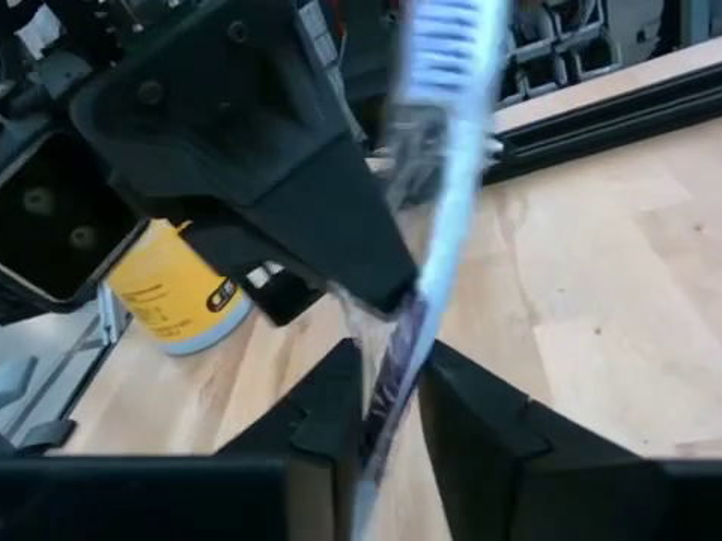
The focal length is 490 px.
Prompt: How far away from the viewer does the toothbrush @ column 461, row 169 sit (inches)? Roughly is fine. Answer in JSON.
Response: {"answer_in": 4}

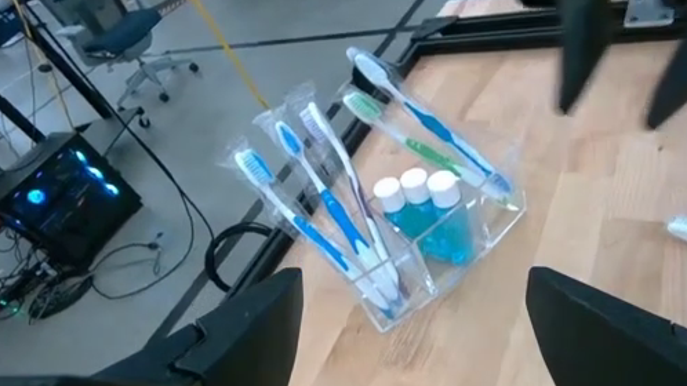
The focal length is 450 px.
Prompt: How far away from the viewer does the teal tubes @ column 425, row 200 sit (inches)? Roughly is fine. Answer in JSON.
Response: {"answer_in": 14}

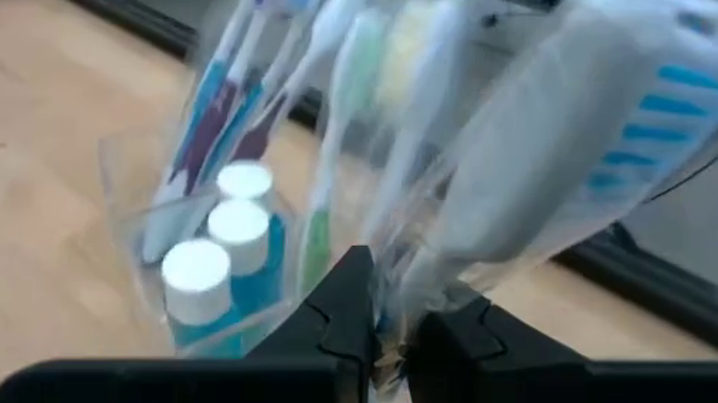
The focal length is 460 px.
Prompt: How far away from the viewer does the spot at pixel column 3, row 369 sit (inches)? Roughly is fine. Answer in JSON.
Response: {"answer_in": 8}

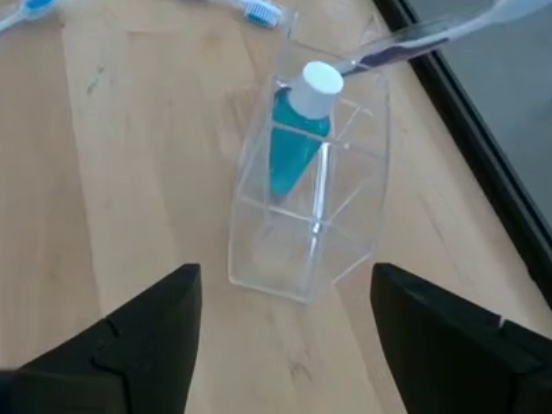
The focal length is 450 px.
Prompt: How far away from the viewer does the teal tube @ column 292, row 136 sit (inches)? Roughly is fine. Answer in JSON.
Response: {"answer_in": 10}

